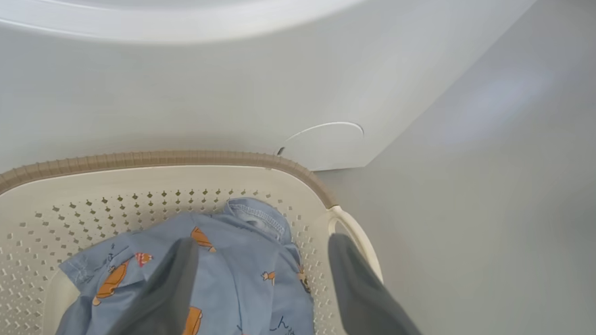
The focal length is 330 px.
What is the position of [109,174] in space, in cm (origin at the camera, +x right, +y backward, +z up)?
(-14.4, -24.7, -0.5)

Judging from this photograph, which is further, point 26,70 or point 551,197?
point 551,197

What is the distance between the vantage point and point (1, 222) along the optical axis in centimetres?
20.9

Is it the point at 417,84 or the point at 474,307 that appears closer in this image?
the point at 417,84

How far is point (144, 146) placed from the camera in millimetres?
278

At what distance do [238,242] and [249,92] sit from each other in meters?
0.122

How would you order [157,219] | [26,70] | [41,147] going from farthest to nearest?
[157,219] > [41,147] > [26,70]

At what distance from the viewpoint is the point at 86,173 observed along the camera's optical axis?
23.8 cm

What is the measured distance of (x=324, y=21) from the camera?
225 mm

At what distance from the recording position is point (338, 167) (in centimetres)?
45.5

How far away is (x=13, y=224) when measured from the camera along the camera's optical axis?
0.221 m

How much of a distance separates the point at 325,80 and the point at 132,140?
0.537 feet

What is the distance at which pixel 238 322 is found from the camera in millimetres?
238

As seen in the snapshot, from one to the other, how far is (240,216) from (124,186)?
0.108 meters

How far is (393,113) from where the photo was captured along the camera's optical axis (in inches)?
14.32

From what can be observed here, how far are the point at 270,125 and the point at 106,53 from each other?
152mm

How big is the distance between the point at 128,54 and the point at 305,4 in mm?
114

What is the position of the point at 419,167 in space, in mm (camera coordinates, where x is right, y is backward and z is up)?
(194, -554, -2)

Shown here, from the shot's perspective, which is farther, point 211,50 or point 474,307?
point 474,307

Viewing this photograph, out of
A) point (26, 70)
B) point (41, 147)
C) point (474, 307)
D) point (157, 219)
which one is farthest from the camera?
point (474, 307)

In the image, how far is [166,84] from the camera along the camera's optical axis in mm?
227

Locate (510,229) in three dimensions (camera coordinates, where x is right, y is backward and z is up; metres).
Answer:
(0.346, -0.567, -0.103)

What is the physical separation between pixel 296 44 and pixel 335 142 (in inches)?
6.56
